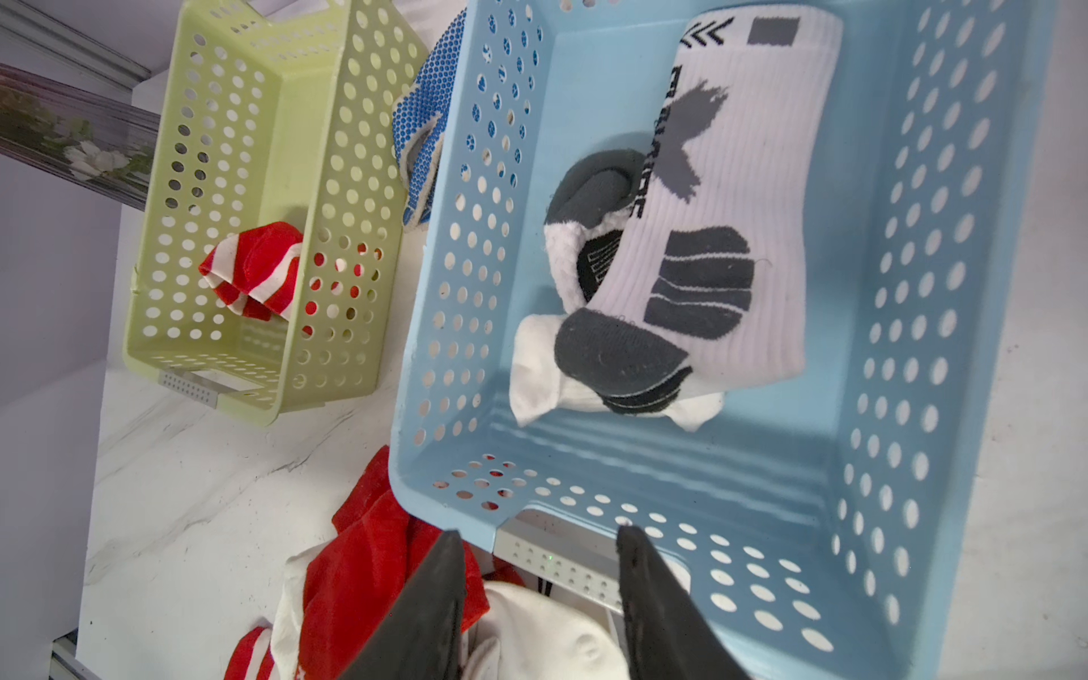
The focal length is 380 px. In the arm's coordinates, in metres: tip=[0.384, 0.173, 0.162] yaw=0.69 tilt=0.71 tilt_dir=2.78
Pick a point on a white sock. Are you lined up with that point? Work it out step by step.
White sock: at (697, 305)
Going straight down, the gripper lands at: (635, 456)
Error right in the image ~ 0.038 m
Error up in the image ~ 0.070 m
Image right, in the arm's axes = (cos(yaw), sin(yaw)) = (cos(0.69), sin(0.69)) = (0.771, 0.637)
Image up, in the arm's axes = (-sin(yaw), cos(yaw)) = (-0.637, 0.771)
Move = error right * image right + error up * image up = 0.038 * (0.771, 0.637) + 0.070 * (-0.637, 0.771) = (-0.015, 0.078) m
Goal = tip + move = (0.384, 0.173) + (-0.015, 0.078) = (0.369, 0.251) m
Distance to move = sqrt((-0.015)**2 + 0.078**2) = 0.079 m
Lined up (within 0.02 m)? 0.079 >= 0.02, so no
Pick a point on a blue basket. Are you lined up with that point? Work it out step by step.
Blue basket: at (806, 504)
Going straight down, the gripper lands at: (635, 456)
Error right in the image ~ 0.084 m
Error up in the image ~ -0.016 m
Image right, in the arm's axes = (cos(yaw), sin(yaw)) = (cos(0.69), sin(0.69)) = (0.771, 0.637)
Image up, in the arm's axes = (-sin(yaw), cos(yaw)) = (-0.637, 0.771)
Move = error right * image right + error up * image up = 0.084 * (0.771, 0.637) + (-0.016) * (-0.637, 0.771) = (0.075, 0.041) m
Goal = tip + move = (0.384, 0.173) + (0.075, 0.041) = (0.459, 0.214) m
Distance to move = sqrt(0.075**2 + 0.041**2) = 0.085 m
Lined up (within 0.02 m)? 0.085 >= 0.02, so no
